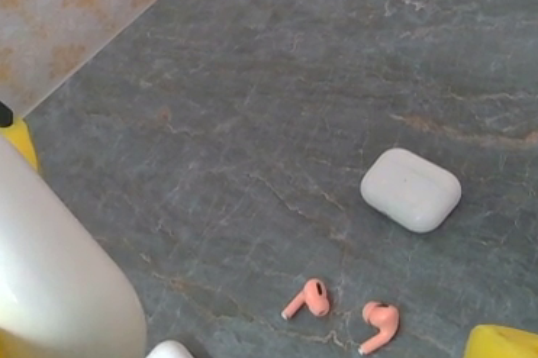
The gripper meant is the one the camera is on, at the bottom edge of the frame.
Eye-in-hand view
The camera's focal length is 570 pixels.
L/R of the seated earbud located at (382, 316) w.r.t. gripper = right
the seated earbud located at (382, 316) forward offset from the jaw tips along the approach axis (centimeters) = 17.8
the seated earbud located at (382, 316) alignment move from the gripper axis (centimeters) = 8.6 to the right, then 16.1 down
